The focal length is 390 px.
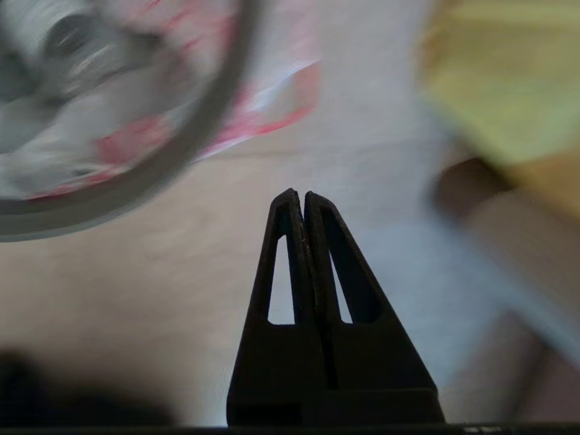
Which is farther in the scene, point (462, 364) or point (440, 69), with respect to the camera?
point (462, 364)

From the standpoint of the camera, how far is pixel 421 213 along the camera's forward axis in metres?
0.601

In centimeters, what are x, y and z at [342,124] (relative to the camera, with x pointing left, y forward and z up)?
(-6.5, 49.6, 11.9)

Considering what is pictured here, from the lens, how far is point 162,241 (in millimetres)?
507

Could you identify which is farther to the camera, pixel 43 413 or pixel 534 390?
pixel 534 390

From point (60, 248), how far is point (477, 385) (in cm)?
88.6

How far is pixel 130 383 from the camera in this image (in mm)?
615

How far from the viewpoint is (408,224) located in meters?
0.607

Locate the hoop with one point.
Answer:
(174, 163)

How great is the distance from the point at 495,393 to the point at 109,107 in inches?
40.50

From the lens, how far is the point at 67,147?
0.661ft

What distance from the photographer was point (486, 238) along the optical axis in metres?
0.470

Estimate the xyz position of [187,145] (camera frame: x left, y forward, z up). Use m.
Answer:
(0.055, 0.201, 0.038)

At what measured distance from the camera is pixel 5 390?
0.470 metres

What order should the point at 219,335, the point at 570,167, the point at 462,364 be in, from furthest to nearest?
1. the point at 462,364
2. the point at 219,335
3. the point at 570,167

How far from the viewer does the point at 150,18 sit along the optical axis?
0.204m

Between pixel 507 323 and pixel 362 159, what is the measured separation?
0.522m

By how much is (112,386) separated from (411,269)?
526mm
